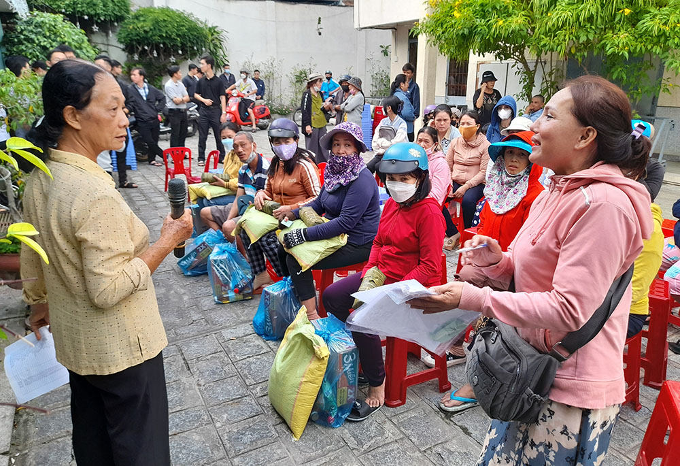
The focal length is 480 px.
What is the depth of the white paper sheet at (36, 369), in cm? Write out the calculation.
Opposite edges: (21, 338), (45, 394)
Physical size ~ 25.4 cm
Size in the image = sqrt((45 - 21)**2 + (394 - 338)**2) = 61 px
Depth = focal length * physical size / size in the image = 480 * 25.4 / 61 = 199.9 cm
